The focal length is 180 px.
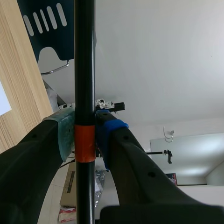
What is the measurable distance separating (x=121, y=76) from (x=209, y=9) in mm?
789

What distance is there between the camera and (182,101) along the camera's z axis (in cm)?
200.4

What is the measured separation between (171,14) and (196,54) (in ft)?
1.413

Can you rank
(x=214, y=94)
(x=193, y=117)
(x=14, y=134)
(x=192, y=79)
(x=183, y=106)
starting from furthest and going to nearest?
(x=193, y=117)
(x=183, y=106)
(x=214, y=94)
(x=192, y=79)
(x=14, y=134)

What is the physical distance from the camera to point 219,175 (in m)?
2.207

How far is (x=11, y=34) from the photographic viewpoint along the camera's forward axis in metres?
0.461

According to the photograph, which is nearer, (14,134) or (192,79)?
(14,134)

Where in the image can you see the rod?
(84, 70)

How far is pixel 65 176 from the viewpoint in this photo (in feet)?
6.601

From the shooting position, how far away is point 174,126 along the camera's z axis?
2.421 meters

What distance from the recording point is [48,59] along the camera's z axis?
4.811ft

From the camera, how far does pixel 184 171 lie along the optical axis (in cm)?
234.7

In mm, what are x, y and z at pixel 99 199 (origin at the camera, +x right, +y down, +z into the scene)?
(-144, 1007, 2089)

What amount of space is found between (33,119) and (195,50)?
1335 millimetres

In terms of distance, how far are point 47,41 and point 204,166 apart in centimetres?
223.8

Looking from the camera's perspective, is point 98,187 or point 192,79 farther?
point 98,187

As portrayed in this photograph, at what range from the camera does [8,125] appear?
41.4 cm

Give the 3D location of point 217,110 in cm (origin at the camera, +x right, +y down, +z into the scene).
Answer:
(123.1, -1.9, 217.6)
